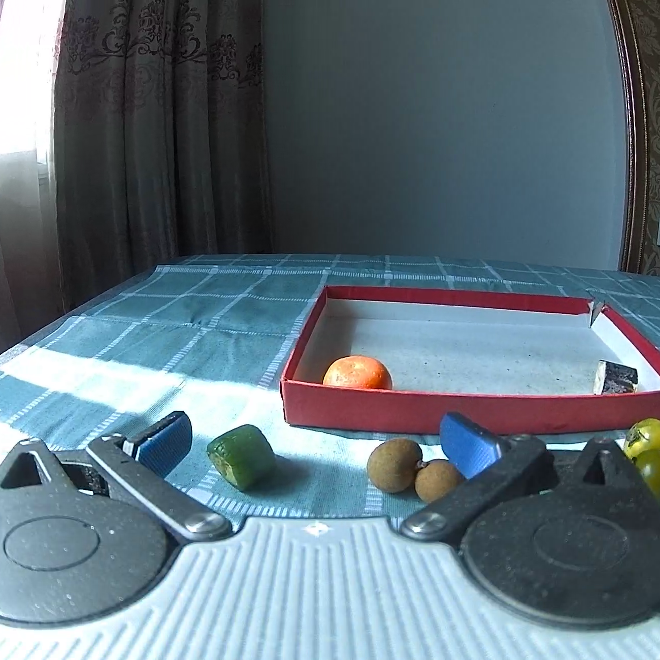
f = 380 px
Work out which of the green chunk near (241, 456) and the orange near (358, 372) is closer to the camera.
the green chunk
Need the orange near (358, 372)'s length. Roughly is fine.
roughly 41 mm
